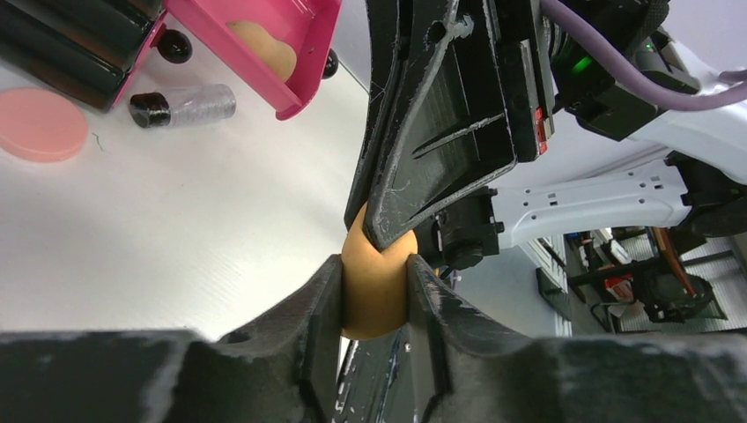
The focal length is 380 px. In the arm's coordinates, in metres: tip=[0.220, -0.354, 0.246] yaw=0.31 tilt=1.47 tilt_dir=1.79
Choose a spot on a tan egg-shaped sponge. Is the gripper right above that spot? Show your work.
Tan egg-shaped sponge: pixel (374, 295)
Going straight down, the gripper lands at: (177, 353)
Gap right in the picture ≈ -0.012 m, after correcting for the viewing angle (in raw pixels, the point is right of the landing spot)
Gap up in the picture ≈ -0.020 m, after correcting for the viewing angle (in raw pixels, the point is above the landing spot)
Picture right, in the arm's axes = (cos(yaw), sin(yaw)) = (cos(0.31), sin(0.31)) = (0.952, 0.305)
Picture up, in the arm's axes = (-sin(yaw), cos(yaw)) = (-0.305, 0.952)
Move = gap right × picture right + gap up × picture up = -0.012 × (0.952, 0.305) + (-0.020) × (-0.305, 0.952) = (-0.005, -0.023) m
Goal = tip + move = (0.220, -0.354) + (-0.005, -0.023) = (0.215, -0.377) m
Length of the move = √((-0.005)² + (-0.023)²) = 0.024 m
Lined up (within 0.02 m)? 0.024 ≥ 0.02, so no
